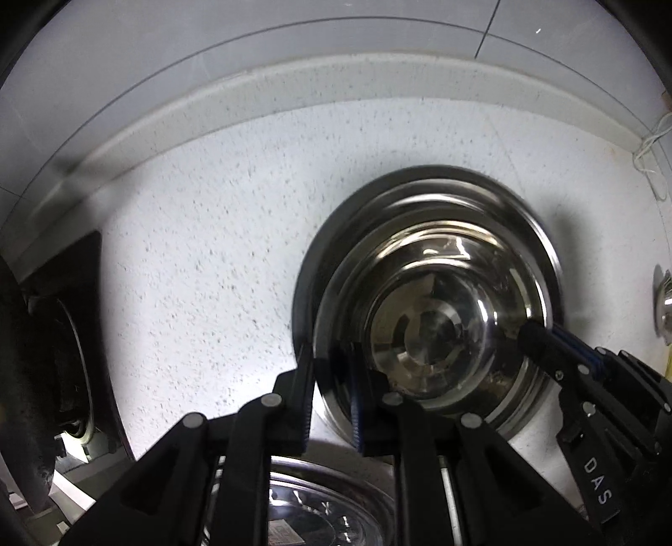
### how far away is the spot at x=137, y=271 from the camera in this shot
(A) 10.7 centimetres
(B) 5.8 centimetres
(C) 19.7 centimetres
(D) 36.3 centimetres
(C) 19.7 centimetres

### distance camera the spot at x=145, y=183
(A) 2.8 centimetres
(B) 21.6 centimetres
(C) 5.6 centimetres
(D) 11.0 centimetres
(B) 21.6 centimetres

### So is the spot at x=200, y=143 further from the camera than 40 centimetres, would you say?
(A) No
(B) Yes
(A) No

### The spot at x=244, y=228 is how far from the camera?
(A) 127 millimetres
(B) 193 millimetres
(B) 193 millimetres

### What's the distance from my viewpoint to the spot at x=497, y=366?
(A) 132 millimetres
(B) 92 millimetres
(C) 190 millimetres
(A) 132 millimetres

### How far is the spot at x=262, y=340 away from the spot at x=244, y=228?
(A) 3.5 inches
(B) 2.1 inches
(A) 3.5 inches

